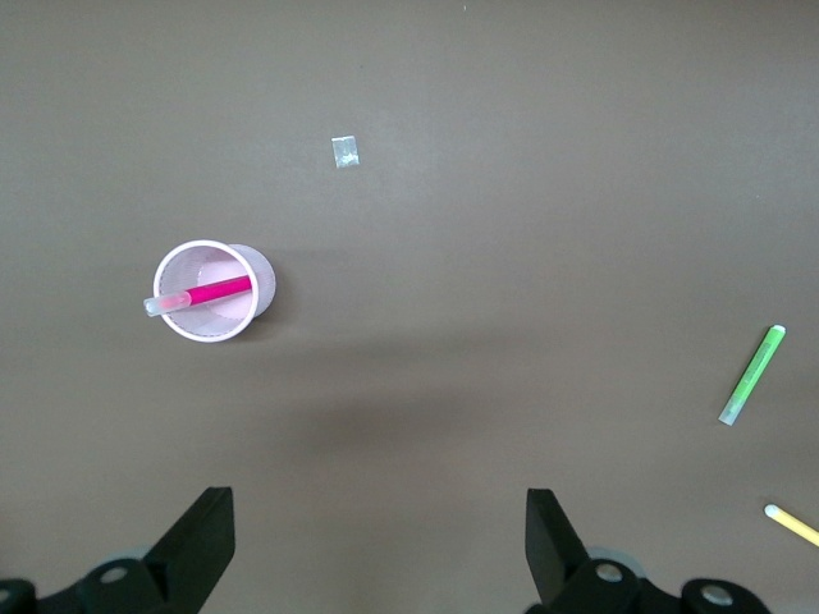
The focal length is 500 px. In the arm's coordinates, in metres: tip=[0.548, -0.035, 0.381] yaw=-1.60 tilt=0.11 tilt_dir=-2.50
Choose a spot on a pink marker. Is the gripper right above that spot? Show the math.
Pink marker: pixel (166, 303)
Spot straight below the gripper: (380, 309)
Gap right in the image ≈ -0.185 m
Gap up in the image ≈ 0.028 m
Image right, in the arm's axes = (cos(yaw), sin(yaw)) = (cos(-1.60), sin(-1.60)) = (-0.029, -1.000)
Image up, in the arm's axes = (-sin(yaw), cos(yaw)) = (1.000, -0.029)
Move = gap right × image right + gap up × image up = -0.185 × (-0.029, -1.000) + 0.028 × (1.000, -0.029) = (0.033, 0.184) m
Goal = tip + move = (0.548, -0.035) + (0.033, 0.184) = (0.581, 0.149) m
Length of the move = √(0.033² + 0.184²) = 0.187 m
Lined up (within 0.02 m)? 0.187 ≥ 0.02, so no
